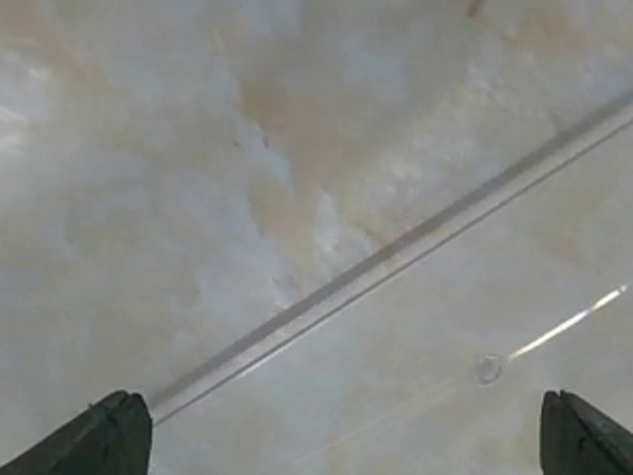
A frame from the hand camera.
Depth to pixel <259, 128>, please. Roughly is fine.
Roughly 20 cm.
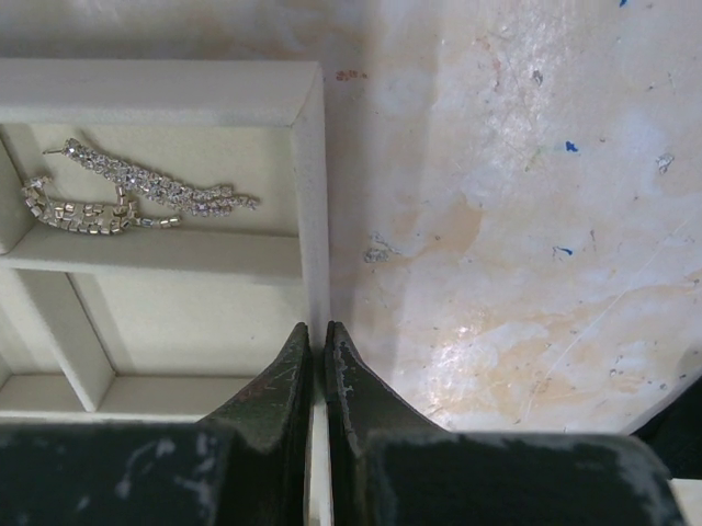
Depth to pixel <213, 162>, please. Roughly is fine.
Roughly 12 cm.
